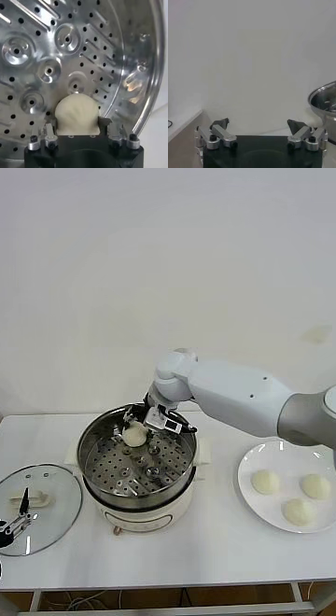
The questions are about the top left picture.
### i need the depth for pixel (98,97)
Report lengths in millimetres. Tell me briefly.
Somewhere near 271 millimeters.

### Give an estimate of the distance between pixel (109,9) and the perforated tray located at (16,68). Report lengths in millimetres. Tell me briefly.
Roughly 166 millimeters in a straight line.

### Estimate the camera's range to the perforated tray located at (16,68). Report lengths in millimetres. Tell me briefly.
About 186 millimeters.

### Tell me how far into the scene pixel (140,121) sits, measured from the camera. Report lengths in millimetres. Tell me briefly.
The camera is 265 millimeters from pixel (140,121).

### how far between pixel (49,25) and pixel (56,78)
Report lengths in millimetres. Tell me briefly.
The distance is about 73 millimeters.

